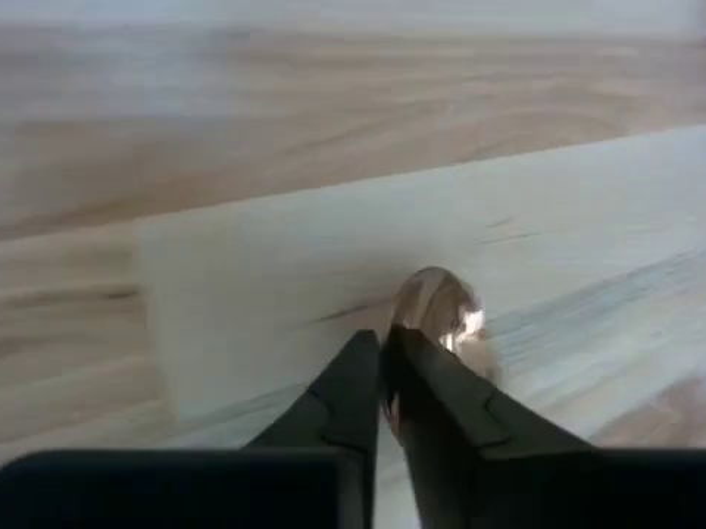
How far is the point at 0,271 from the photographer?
0.268ft

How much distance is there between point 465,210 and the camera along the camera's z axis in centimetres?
12.1

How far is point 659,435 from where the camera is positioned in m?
0.17

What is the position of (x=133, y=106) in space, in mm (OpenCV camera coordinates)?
(-40, -29, 86)

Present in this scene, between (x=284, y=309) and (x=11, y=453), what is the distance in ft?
0.19

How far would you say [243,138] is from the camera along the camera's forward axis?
0.313 ft

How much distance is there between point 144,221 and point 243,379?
3.9cm

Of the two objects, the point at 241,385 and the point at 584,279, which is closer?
the point at 241,385

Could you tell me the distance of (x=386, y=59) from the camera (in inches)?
4.15

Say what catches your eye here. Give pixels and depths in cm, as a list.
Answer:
- copper spoon [440, 312]: 11.7 cm

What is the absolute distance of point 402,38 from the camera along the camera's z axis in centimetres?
10.6

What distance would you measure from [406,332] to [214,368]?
0.04 meters

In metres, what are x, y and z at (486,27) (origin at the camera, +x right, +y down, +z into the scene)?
(0.032, -0.057, 0.115)

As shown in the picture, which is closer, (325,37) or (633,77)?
(325,37)

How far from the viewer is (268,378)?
106 millimetres

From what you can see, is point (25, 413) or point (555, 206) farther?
point (555, 206)

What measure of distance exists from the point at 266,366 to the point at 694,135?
154 millimetres

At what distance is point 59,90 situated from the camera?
0.08m
